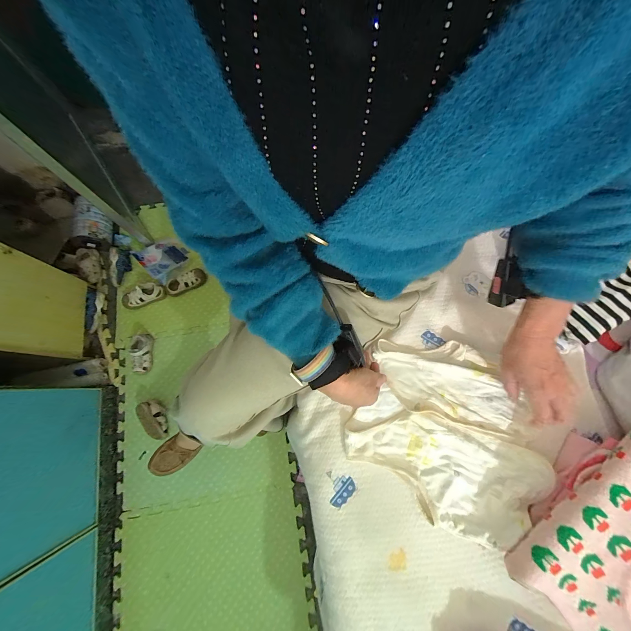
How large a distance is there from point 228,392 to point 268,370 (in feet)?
0.20

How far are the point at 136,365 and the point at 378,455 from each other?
85.1 cm

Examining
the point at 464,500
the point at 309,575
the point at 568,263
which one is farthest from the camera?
the point at 309,575

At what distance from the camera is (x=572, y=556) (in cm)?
32.7

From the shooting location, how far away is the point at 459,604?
366 mm

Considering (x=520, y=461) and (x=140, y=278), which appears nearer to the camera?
(x=520, y=461)

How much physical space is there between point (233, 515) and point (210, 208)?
930mm

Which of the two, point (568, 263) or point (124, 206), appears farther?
point (124, 206)

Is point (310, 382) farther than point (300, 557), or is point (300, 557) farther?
point (300, 557)

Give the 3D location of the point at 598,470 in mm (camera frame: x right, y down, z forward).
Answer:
(370, 203, 348)

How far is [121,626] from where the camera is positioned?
2.334 feet

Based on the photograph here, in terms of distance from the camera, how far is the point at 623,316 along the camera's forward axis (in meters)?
0.40

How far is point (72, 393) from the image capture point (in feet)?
2.39

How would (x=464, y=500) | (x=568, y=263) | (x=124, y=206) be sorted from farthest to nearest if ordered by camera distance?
(x=124, y=206), (x=464, y=500), (x=568, y=263)

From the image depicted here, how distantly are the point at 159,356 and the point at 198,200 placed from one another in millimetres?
857

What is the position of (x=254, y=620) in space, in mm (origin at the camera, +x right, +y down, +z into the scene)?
(-170, 852, 743)

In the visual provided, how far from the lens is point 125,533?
0.79m

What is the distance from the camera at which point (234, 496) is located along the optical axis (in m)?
0.84

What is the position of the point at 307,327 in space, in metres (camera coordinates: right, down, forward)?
(-0.011, 0.015, 0.332)

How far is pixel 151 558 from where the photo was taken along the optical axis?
2.538 ft

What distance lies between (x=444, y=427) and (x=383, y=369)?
0.13m

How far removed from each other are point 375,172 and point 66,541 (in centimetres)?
101.5

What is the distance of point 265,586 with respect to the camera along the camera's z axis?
774mm
